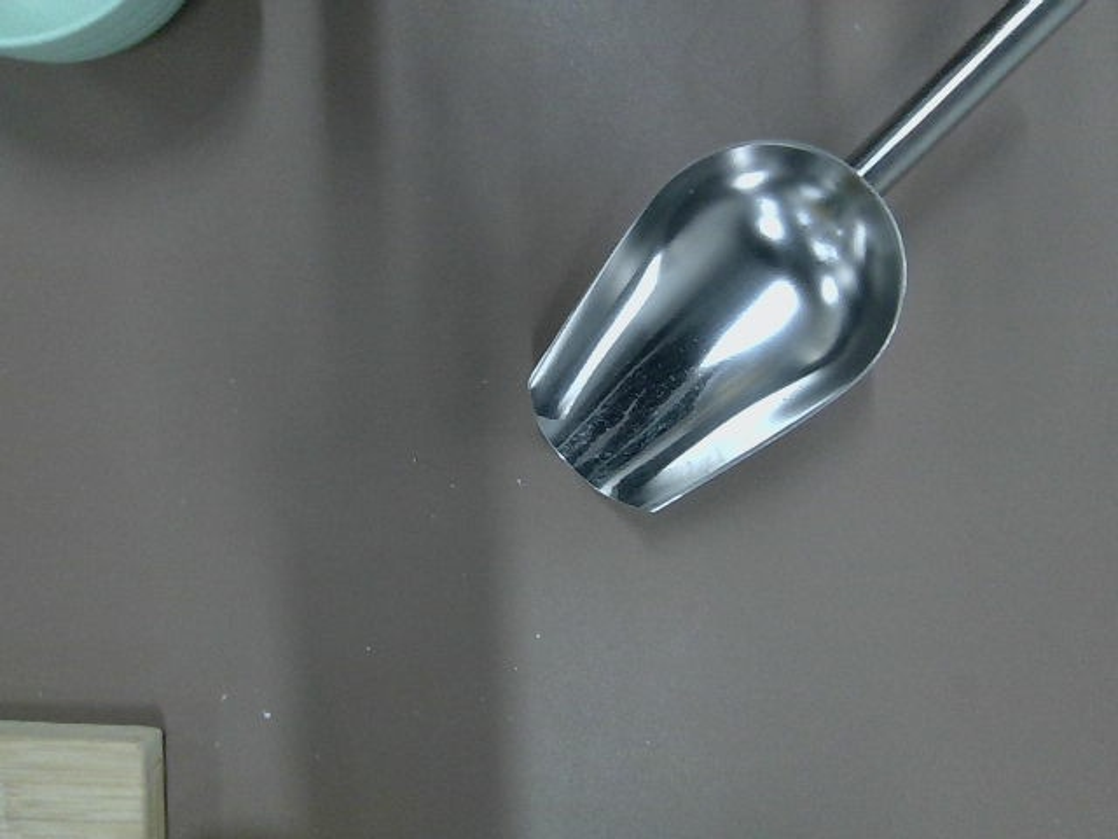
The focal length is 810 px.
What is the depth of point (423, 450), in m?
0.331
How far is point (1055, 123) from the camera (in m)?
0.316
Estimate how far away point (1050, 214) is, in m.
0.316
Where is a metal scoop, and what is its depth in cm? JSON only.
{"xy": [743, 305], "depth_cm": 29.8}
